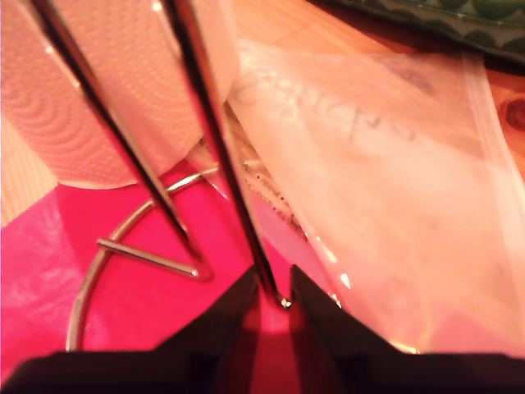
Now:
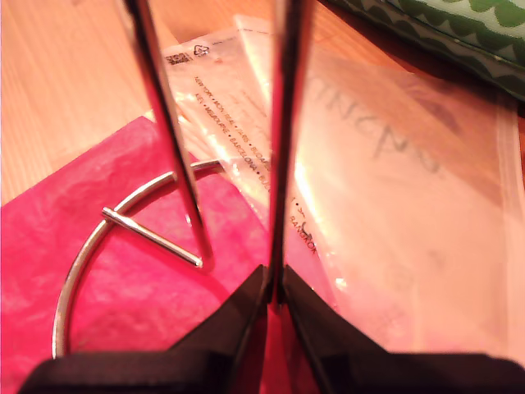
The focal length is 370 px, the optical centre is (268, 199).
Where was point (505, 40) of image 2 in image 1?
out of view
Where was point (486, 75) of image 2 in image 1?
[456, 35]
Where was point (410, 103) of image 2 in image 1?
[385, 75]
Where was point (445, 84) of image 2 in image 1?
[420, 52]
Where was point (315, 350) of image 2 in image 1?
on the gripper
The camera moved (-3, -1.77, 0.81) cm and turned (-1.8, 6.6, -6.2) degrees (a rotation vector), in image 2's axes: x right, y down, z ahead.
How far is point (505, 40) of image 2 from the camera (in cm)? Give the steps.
Same point in image 1: out of view, so can't triangulate
Depth: about 18.2 cm
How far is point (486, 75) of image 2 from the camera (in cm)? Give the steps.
Same point in image 1: (456, 35)
Lens distortion: small
Without the rotation = (456, 35) rotated by (1.8, -6.6, 6.2) degrees = (423, 48)
Shift in x = 423 - 486 = -63 px
Pixels from centre = 423 - 268 = 155 px
Depth = (focal length * move right - pixels from centre * move ahead) / shift = (370 * (-3) - 155 * 0.81) / (-63) = (-1110 - 125.55) / (-63) = -1235.55 / (-63) = 19.6 cm
